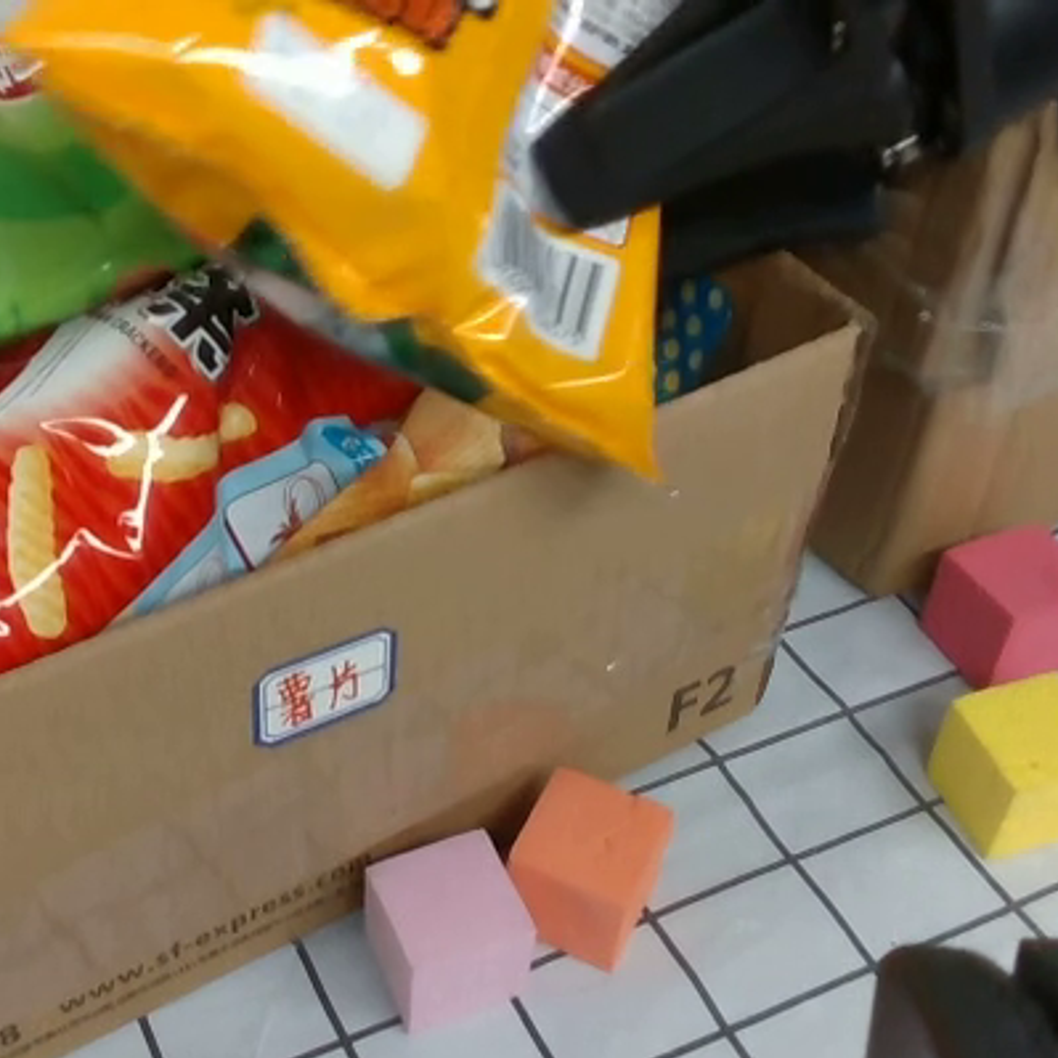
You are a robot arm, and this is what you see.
Operator: For a 9 cm opening, is the pink cube located at x=452, y=926 narrow enough?
Robot: Yes
Operator: Depth reading at the pink cube located at x=452, y=926 (centimetres)? A rough figure will do.
Robot: 43
